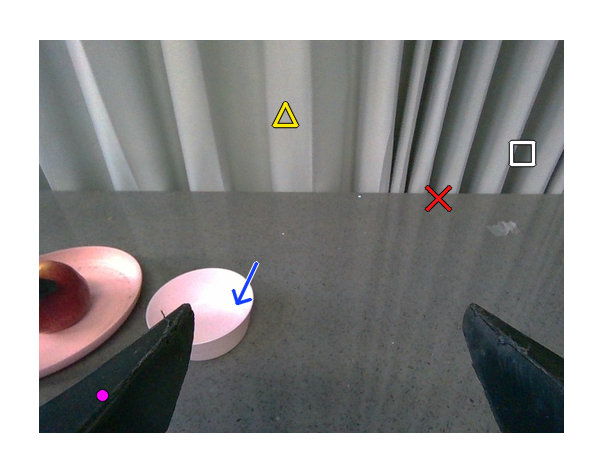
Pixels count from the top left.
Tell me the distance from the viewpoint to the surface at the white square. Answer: The surface at the white square is at a depth of 65.7 cm.
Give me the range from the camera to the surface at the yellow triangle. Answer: Looking through the camera, the surface at the yellow triangle is about 62.7 cm away.
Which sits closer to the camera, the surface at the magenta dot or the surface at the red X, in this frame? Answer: Comparing how far the surface at the magenta dot and the surface at the red X are from the camera, the nearer is the surface at the magenta dot.
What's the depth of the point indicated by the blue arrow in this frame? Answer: The camera is separated from the point indicated by the blue arrow by 41.3 cm.
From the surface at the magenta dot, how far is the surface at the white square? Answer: The segment joining the surface at the magenta dot and the surface at the white square has a length of 79.5 cm.
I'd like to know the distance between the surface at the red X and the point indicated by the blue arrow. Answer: The segment joining the surface at the red X and the point indicated by the blue arrow has a length of 50.7 cm.
